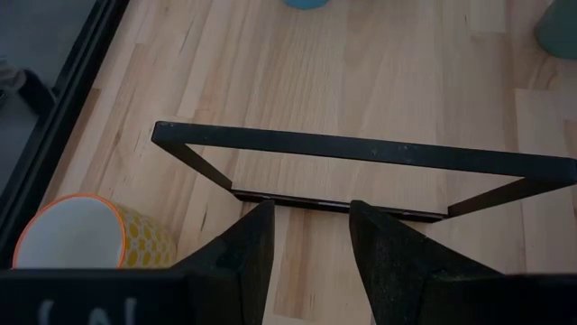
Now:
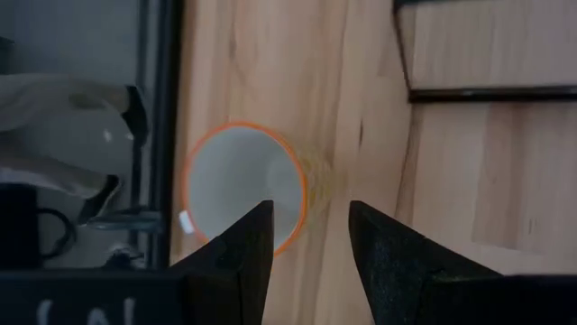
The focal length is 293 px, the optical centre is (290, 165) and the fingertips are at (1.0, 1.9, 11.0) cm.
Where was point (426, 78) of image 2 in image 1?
[241, 185]
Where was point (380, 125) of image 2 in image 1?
[219, 215]
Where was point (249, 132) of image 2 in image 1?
[97, 202]
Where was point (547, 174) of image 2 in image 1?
[321, 261]
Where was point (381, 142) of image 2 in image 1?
[217, 227]
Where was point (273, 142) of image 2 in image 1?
[114, 218]
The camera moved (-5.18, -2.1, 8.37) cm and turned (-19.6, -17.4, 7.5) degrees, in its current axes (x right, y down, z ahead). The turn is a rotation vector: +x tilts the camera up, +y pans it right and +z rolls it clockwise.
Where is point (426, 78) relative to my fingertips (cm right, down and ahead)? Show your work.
In image 1: (241, 185)
Lens distortion: small
With the camera's turn undone = (241, 185) rotated by (19.6, 17.4, -7.5) degrees = (327, 83)
Parallax in x = 327 - 426 = -99 px
Pixels from centre = 327 - 290 = 37 px
Depth = (focal length × move right - pixels from centre × move ahead) / parallax = (293 × (-5.18) - 37 × 8.37) / (-99) = (-1517.74 - 309.69) / (-99) = -1827.43 / (-99) = 18.5 cm
Right of the camera = (x - centre x) × depth / focal length = (426 - 290) × 18.5 / 293 = 8.6 cm
Down from the camera = (y - centre y) × depth / focal length = (78 - 165) × 18.5 / 293 = -5.5 cm
From the fingertips = (right, down, depth) - fingertips = (8.6, -5.5, 18.5) - (1.0, 1.9, 11.0) = (7.6, -7.4, 7.5) cm
Is that point where the fingertips would close? no
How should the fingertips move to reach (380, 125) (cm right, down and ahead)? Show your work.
In image 1: (219, 215)
Lens distortion: small
With the camera's turn undone = (219, 215) rotated by (19.6, 17.4, -7.5) degrees = (310, 116)
Parallax in x = 310 - 380 = -70 px
Pixels from centre = 310 - 290 = 20 px
Depth = (focal length × move right - pixels from centre × move ahead) / parallax = (293 × (-5.18) - 20 × 8.37) / (-70) = (-1517.74 - 167.4) / (-70) = -1685.14 / (-70) = 24.1 cm
Right of the camera = (x - centre x) × depth / focal length = (380 - 290) × 24.1 / 293 = 7.4 cm
Down from the camera = (y - centre y) × depth / focal length = (125 - 165) × 24.1 / 293 = -3.3 cm
From the fingertips = (right, down, depth) - fingertips = (7.4, -3.3, 24.1) - (1.0, 1.9, 11.0) = (6.4, -5.2, 13.1) cm
Is that point where the fingertips would close? no
